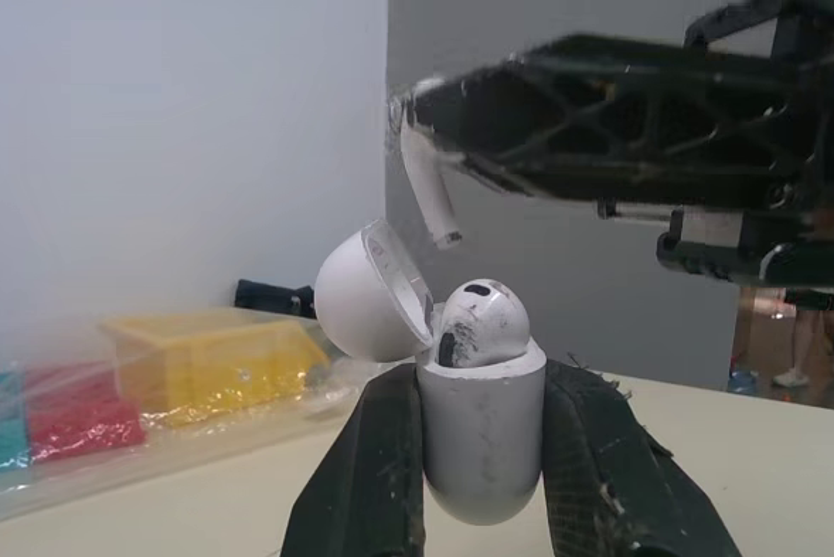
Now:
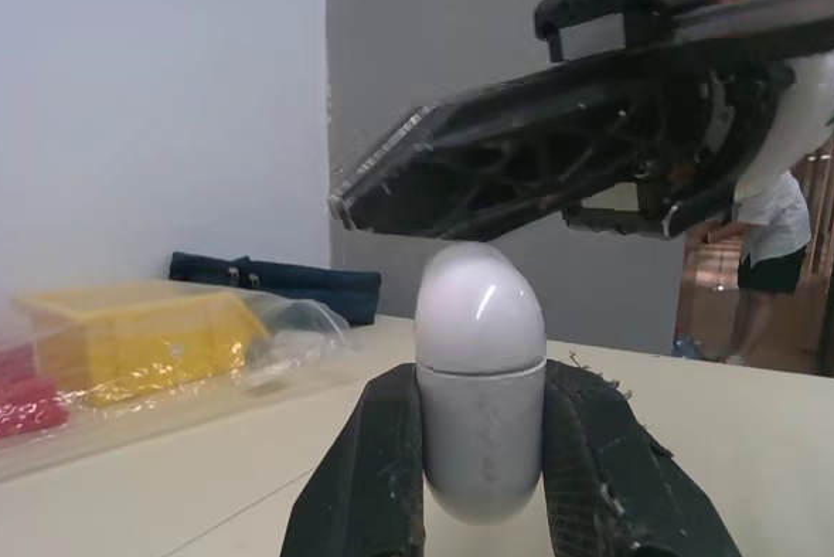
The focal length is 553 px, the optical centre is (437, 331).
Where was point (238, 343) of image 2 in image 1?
[301, 370]
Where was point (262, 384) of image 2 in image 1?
[323, 410]
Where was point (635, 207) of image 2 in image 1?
moved
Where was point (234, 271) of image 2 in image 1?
[296, 300]
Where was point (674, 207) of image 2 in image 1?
moved
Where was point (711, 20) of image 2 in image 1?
moved
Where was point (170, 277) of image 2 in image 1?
[236, 304]
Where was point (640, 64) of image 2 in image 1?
moved
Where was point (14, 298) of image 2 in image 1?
[102, 324]
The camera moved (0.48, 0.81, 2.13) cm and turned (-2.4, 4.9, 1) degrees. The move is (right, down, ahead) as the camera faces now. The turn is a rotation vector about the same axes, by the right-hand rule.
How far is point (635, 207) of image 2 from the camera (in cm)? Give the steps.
Match in image 1: it moved, so can't triangulate
Estimated depth ≈ 13.8 cm
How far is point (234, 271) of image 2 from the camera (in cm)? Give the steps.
Match in image 1: (296, 300)
Lens distortion: small
With the camera's turn undone = (296, 300) rotated by (2.4, -4.9, -1) degrees = (243, 279)
Disparity in x = 243 - 234 = 9 px, too small to triangulate
Estimated depth ≈ 64.0 cm
